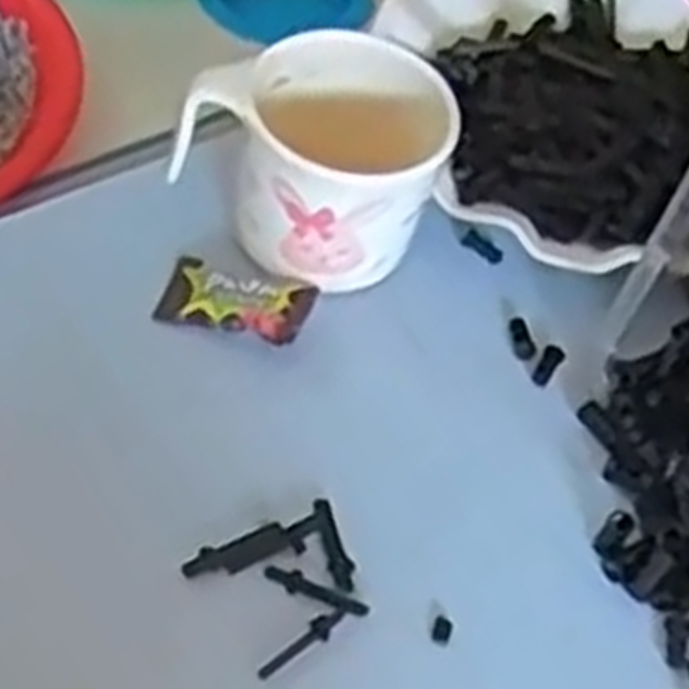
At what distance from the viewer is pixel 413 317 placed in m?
0.555

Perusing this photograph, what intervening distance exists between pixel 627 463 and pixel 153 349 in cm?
17.2

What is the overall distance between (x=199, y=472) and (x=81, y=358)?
0.062 m

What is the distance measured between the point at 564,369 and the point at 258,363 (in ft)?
0.376

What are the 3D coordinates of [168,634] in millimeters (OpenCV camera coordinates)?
(-55, 90, 460)

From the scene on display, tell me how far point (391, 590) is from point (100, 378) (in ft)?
0.409

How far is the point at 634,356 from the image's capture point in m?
0.543

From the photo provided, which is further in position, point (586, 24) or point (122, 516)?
point (586, 24)

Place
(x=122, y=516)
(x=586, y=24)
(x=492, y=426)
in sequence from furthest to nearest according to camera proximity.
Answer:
1. (x=586, y=24)
2. (x=492, y=426)
3. (x=122, y=516)

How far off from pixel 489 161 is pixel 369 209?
0.281 ft

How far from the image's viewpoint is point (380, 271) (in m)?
0.555

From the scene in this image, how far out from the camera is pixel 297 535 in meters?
0.487

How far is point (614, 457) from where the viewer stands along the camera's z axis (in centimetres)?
52.9

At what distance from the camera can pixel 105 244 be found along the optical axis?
55.6 cm

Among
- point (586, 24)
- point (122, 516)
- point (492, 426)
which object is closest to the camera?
point (122, 516)

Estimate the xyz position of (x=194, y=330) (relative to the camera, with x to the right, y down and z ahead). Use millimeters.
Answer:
(-55, -5, 535)

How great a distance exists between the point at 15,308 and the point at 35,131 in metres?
0.170

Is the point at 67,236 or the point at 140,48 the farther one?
the point at 140,48

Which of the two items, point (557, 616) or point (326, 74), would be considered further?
point (326, 74)

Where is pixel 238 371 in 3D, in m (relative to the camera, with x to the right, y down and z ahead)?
(-0.038, 0.010, 0.527)

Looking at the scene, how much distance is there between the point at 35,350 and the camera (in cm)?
51.4

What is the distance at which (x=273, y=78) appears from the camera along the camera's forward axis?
540mm

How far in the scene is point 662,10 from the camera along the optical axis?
673 millimetres
